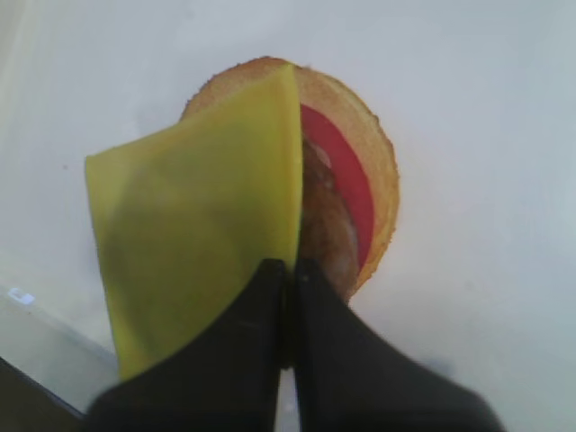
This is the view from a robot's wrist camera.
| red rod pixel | no red rod visible |
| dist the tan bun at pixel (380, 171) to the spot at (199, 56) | 99 mm |
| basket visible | no |
